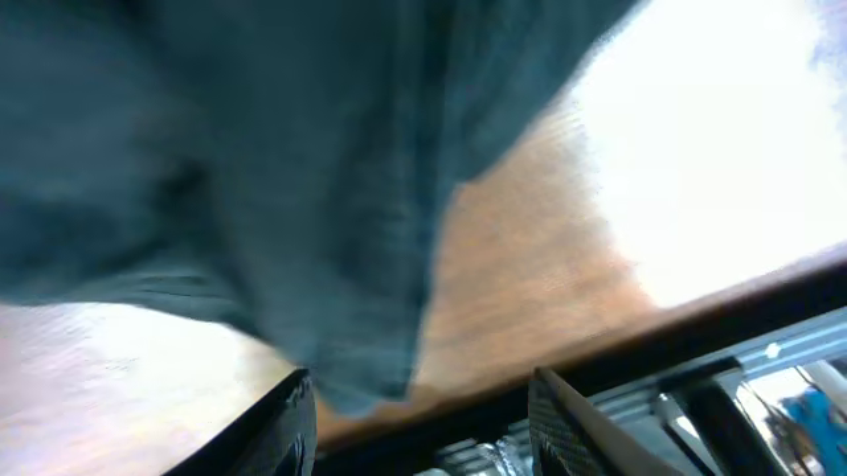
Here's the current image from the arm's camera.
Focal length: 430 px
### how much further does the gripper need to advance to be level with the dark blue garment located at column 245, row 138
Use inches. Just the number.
1.9

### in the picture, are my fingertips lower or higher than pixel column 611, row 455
higher

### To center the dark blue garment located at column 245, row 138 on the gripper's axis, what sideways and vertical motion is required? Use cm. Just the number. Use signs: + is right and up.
[-4.9, 4.5]

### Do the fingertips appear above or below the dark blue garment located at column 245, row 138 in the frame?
below

